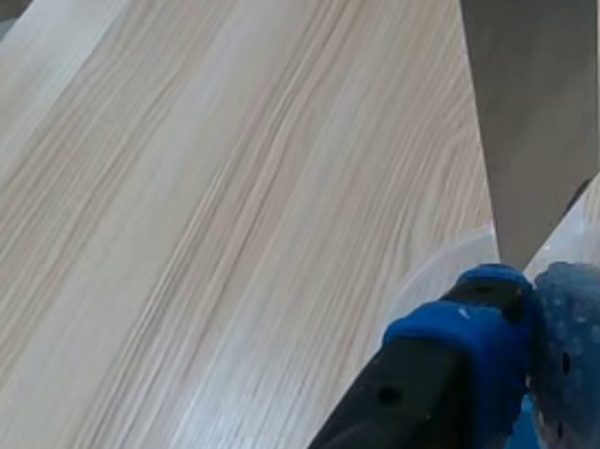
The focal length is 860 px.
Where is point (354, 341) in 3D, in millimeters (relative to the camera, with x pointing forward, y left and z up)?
(365, -23, -50)

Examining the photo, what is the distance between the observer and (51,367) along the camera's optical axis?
406 mm

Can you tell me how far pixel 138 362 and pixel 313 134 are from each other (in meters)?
0.15

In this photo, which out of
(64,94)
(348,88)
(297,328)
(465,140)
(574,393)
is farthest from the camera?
(64,94)

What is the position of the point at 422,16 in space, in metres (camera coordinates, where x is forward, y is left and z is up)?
(0.500, -0.071, 0.119)

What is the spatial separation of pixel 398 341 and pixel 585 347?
0.03 metres

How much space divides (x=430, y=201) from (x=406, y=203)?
0.01m

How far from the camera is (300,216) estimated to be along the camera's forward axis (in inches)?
16.65

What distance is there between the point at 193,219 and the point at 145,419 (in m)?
0.11

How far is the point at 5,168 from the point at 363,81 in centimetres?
20.5

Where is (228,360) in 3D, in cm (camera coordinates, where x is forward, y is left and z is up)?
(37.8, 3.0, -5.9)

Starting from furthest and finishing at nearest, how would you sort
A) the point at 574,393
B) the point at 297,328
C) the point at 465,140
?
the point at 465,140, the point at 297,328, the point at 574,393

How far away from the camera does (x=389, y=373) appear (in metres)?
0.10

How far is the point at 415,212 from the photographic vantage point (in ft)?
1.32

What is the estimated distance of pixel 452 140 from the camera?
42.7 centimetres

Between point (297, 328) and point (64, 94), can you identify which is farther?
point (64, 94)

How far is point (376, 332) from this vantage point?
364mm

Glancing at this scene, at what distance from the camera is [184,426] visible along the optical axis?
1.189 ft

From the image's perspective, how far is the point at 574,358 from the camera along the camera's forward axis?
4.30 inches

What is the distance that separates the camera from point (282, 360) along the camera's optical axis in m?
0.37

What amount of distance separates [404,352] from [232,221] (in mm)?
337

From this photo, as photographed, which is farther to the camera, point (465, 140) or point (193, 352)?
point (465, 140)

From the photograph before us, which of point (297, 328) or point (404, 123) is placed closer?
point (297, 328)
